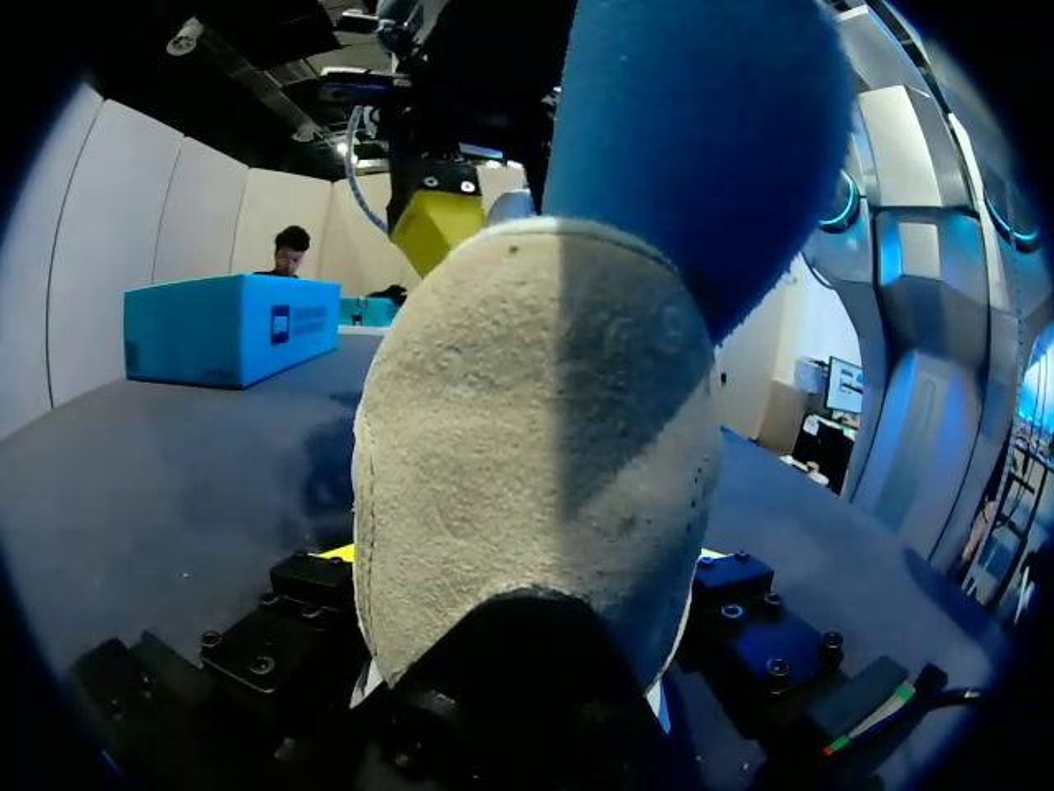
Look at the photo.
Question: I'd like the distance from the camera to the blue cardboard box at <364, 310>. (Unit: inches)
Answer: 65 inches

